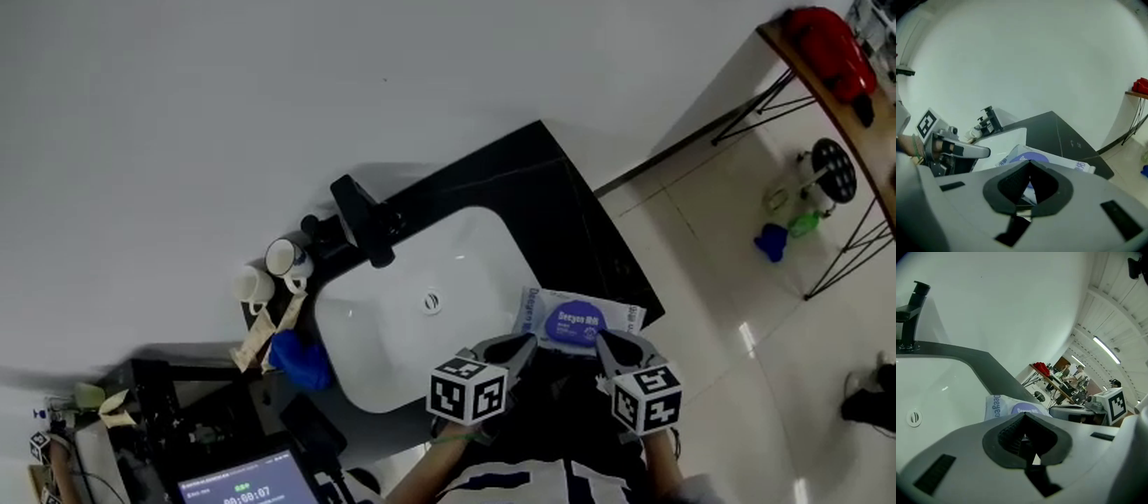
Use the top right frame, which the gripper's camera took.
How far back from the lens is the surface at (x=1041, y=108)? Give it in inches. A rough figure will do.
about 19 in
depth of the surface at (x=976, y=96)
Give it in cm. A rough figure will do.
about 48 cm
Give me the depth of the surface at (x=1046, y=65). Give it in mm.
about 376 mm
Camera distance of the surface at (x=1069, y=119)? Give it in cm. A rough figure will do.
about 51 cm
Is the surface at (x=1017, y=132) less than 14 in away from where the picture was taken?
no
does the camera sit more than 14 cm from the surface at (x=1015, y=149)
yes
